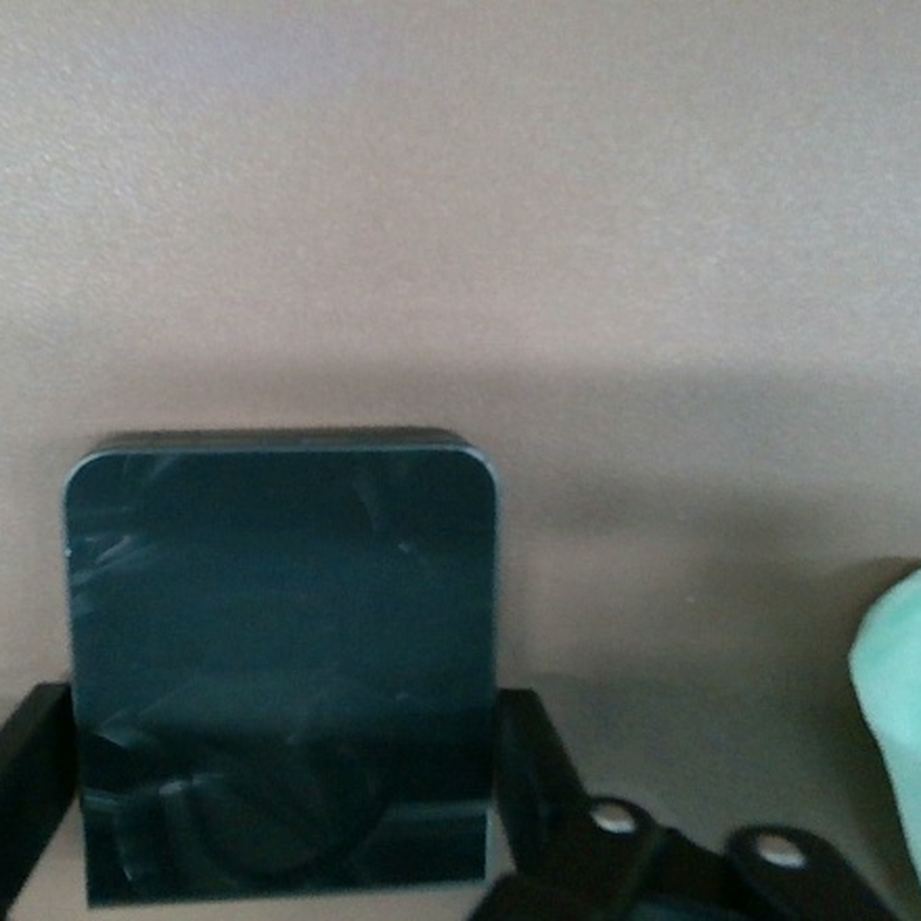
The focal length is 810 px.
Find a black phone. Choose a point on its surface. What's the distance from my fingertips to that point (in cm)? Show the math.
Where the fingertips would meet: pixel (293, 716), depth ≈ 16.4 cm
Black phone: pixel (279, 631), depth ≈ 13.5 cm
Ahead = object depth − fingertip depth = 13.5 − 16.4 = -2.9 cm
Right of the fingertips ≈ 0.0 cm
Down from the fingertips ≈ -2.5 cm
Distance = √(ahead² + right² + down²) = √((-2.9)² + 0.0² + (-2.5)²) = 3.8 cm
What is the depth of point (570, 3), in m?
0.14
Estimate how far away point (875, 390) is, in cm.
15.3
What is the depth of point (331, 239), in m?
0.14
